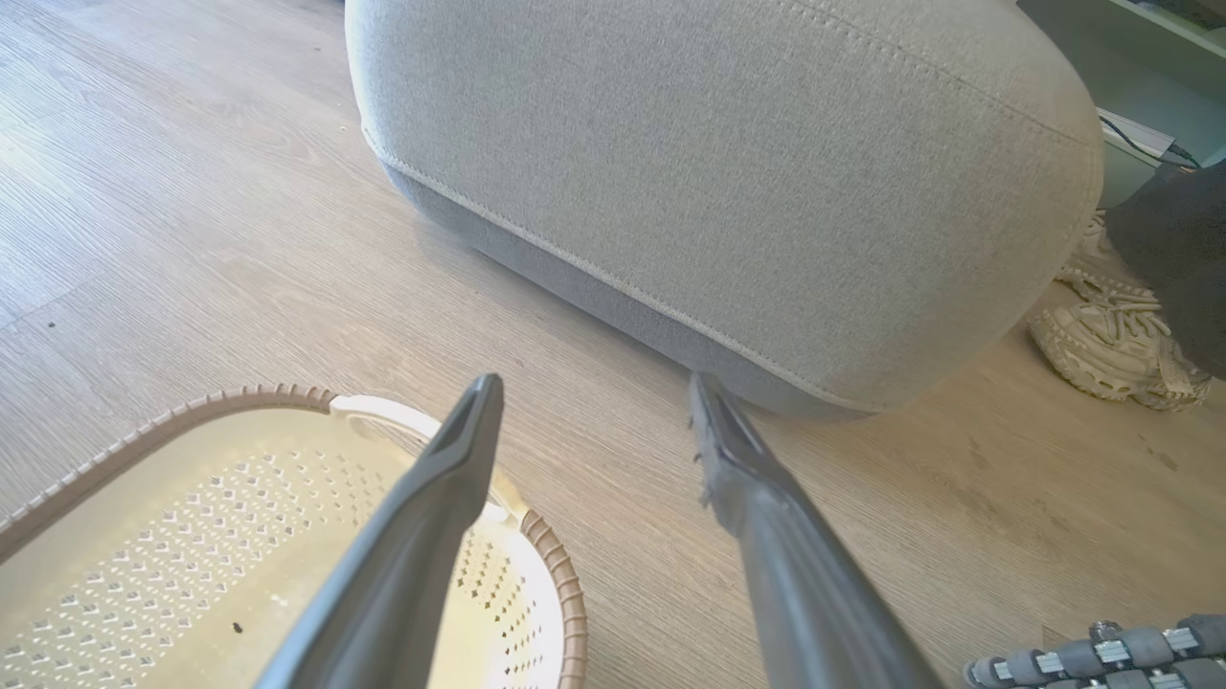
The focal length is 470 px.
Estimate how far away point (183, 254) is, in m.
0.444
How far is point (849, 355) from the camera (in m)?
0.336
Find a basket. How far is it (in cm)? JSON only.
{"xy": [172, 553], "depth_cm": 23.4}
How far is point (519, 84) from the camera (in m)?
0.326
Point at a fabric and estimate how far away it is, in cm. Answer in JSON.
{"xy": [806, 168], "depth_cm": 28.0}
